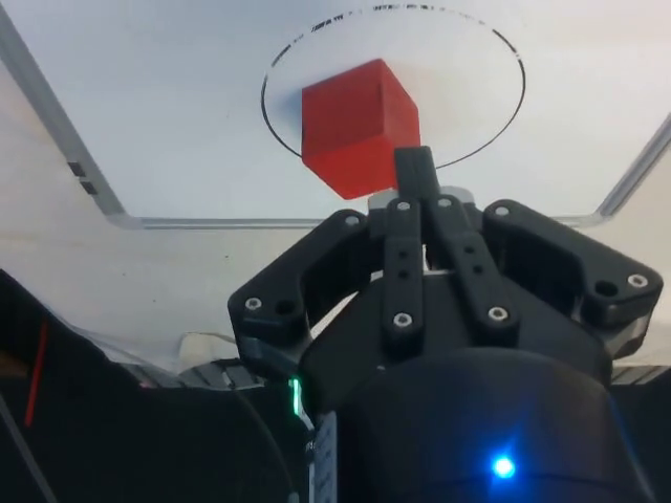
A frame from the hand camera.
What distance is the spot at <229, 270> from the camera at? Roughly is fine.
Approx. 0.62 m
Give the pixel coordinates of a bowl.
No bowl in view, so I can't say.
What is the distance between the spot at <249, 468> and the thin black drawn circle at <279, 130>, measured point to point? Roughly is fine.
Approx. 0.71 m
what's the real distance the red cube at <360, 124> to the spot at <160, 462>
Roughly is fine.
Approx. 0.82 m
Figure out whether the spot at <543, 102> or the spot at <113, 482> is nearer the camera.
The spot at <543, 102>
